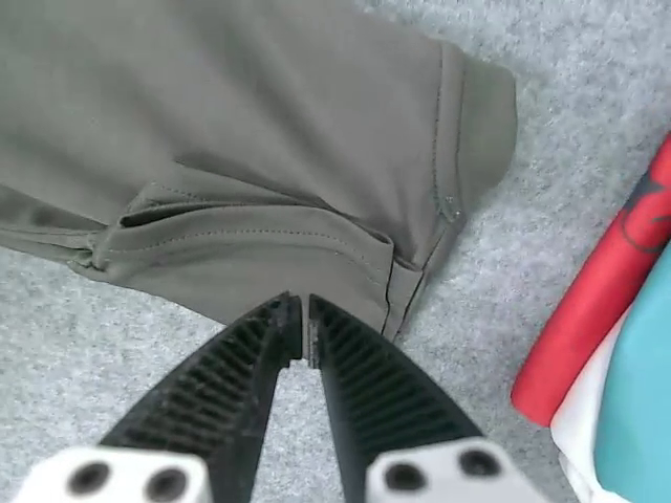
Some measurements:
[INFO] the surface at (317, 167) camera depth: 19 cm
[INFO] depth of the teal shirt at (640, 420): 16 cm
[INFO] closer to viewer the surface at (265, 132) vs the surface at (175, 403): the surface at (175, 403)
[INFO] distance camera to the surface at (229, 82): 18 cm
[INFO] depth gap the surface at (539, 374) vs the surface at (99, 90): 3 cm
